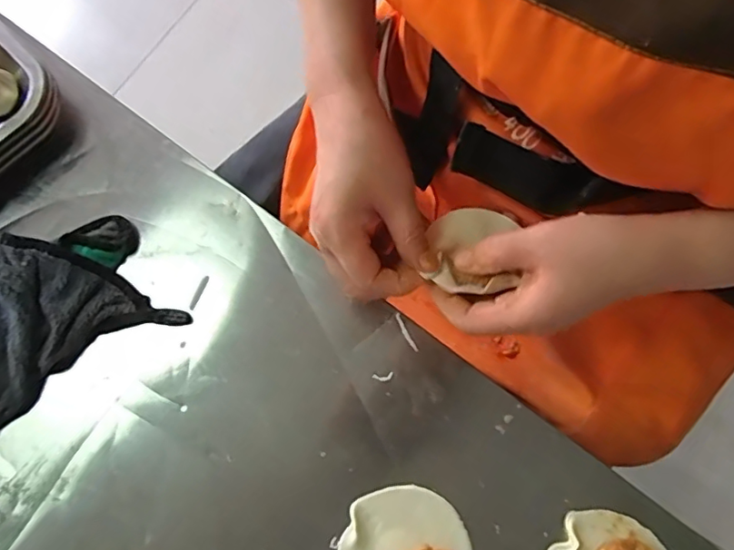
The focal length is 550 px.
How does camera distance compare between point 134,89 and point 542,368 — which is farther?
point 134,89

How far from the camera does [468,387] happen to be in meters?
0.381

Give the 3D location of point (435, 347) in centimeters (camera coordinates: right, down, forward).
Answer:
(4.9, 5.3, 39.2)

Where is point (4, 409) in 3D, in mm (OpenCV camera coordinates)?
(-257, 96, 379)

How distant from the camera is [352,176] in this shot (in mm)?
335

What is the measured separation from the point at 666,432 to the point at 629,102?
28.5 centimetres

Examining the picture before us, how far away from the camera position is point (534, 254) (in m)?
0.316

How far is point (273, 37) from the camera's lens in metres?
1.473

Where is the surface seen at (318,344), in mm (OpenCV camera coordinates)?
(-35, 50, 389)

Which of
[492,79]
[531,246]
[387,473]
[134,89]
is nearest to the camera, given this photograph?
[492,79]

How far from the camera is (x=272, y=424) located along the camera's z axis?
376 mm

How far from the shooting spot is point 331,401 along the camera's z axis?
37.9cm

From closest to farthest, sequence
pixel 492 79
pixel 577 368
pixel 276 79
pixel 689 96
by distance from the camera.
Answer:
1. pixel 689 96
2. pixel 492 79
3. pixel 577 368
4. pixel 276 79

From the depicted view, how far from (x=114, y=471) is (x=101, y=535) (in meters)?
0.042

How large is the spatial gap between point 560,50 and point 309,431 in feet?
0.899

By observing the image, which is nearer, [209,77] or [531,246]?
[531,246]

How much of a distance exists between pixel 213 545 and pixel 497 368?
0.242 metres

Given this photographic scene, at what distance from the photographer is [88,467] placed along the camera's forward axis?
1.242 feet

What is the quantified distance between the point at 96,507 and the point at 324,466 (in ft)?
0.527

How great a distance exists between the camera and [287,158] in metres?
0.481

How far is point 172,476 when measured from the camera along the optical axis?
0.370 m

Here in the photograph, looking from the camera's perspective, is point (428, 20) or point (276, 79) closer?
point (428, 20)

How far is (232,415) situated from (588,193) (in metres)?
0.274
